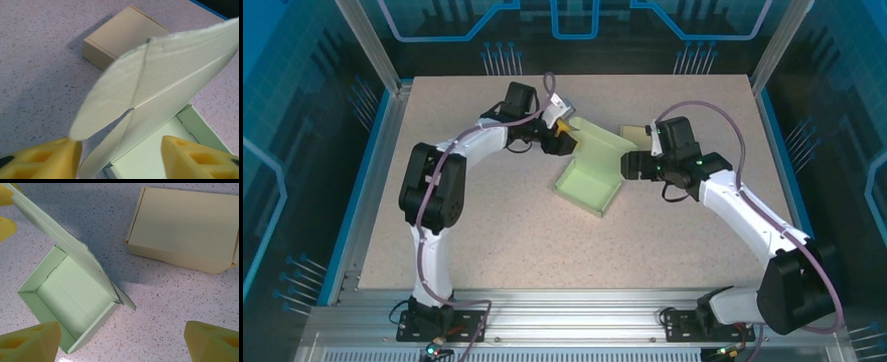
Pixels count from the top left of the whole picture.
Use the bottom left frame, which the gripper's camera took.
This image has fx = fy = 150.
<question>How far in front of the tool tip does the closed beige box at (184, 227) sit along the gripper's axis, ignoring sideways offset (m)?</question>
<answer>0.145 meters.</answer>
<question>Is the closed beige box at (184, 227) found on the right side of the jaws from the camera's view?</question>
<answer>Yes</answer>
